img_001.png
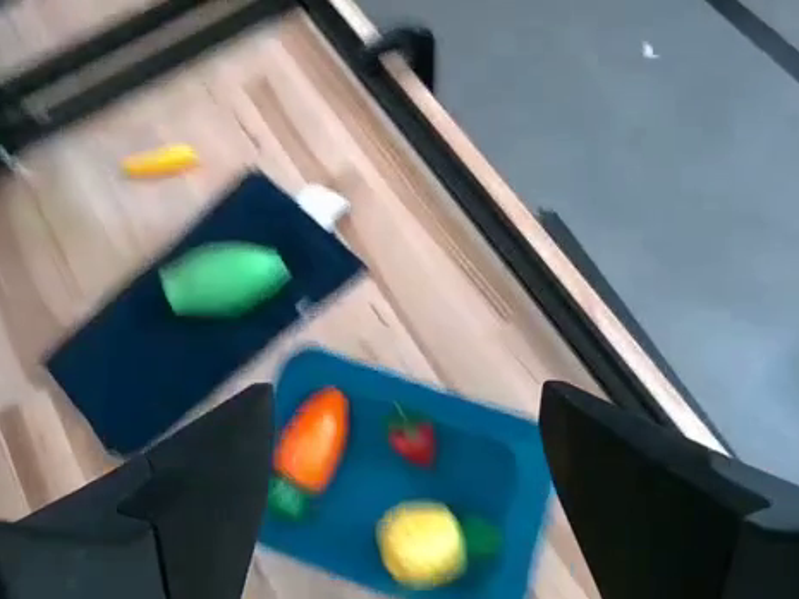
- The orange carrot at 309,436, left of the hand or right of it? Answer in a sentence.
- It's left for the orange carrot at 309,436.
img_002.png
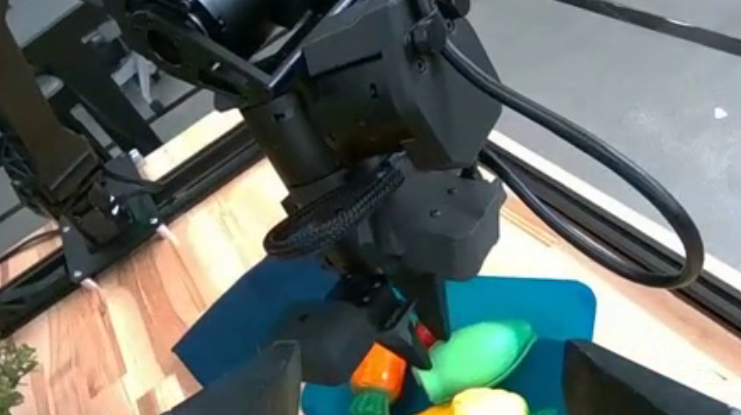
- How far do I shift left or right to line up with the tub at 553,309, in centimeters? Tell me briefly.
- Estimate: 11 centimetres to the right.
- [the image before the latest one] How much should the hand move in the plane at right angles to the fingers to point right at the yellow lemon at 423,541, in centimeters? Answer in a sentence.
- 3 centimetres to the right and 20 centimetres down should do it.
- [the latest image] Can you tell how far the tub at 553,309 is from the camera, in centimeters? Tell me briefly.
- 39 centimetres or so.
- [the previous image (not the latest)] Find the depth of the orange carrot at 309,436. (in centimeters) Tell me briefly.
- About 38 centimetres.
